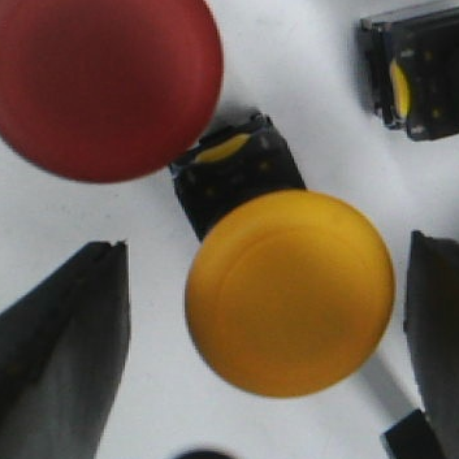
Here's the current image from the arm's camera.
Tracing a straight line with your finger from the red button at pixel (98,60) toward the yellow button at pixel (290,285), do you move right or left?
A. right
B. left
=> A
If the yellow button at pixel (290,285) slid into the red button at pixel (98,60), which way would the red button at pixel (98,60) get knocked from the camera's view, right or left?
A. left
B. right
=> A
